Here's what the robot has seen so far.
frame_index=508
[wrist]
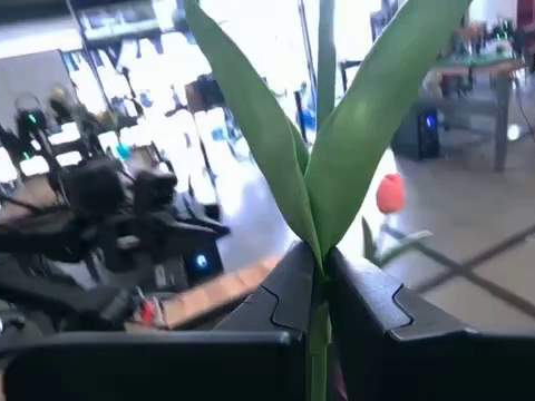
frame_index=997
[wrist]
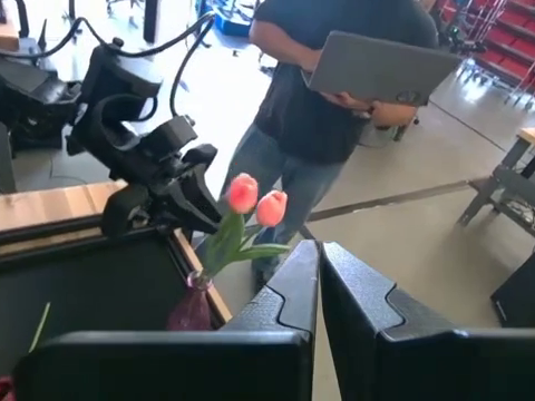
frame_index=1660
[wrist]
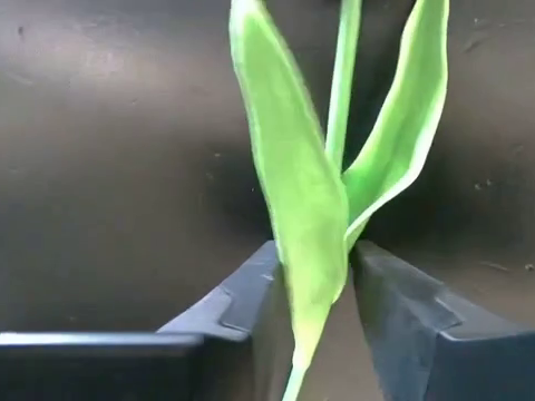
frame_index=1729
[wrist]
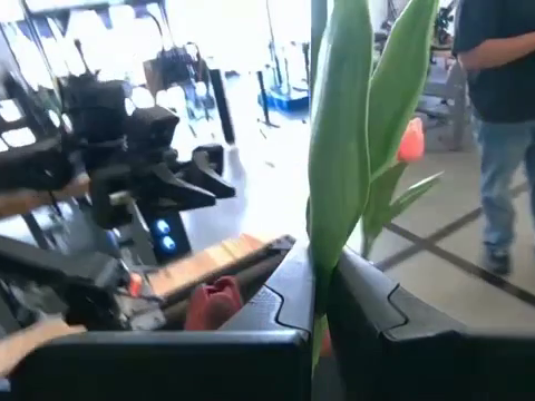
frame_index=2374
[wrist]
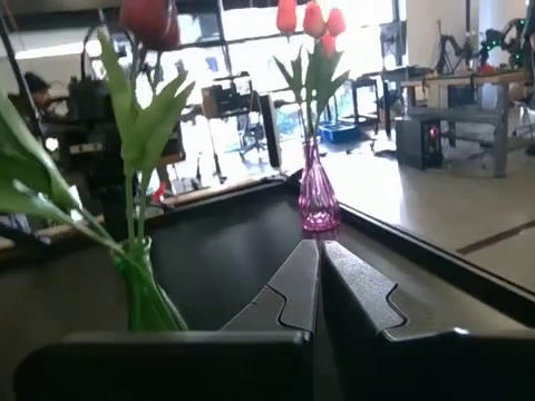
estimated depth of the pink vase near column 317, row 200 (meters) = 0.58
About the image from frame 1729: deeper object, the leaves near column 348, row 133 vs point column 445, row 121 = point column 445, row 121
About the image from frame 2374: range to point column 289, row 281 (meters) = 0.08
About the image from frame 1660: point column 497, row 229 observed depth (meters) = 0.10
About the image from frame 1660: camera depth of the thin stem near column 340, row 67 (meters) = 0.09
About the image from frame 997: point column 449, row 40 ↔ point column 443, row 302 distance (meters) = 2.40
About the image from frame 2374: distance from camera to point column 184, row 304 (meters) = 0.46
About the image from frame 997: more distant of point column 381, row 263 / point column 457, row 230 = point column 457, row 230
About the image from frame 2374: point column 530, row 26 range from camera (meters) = 1.24
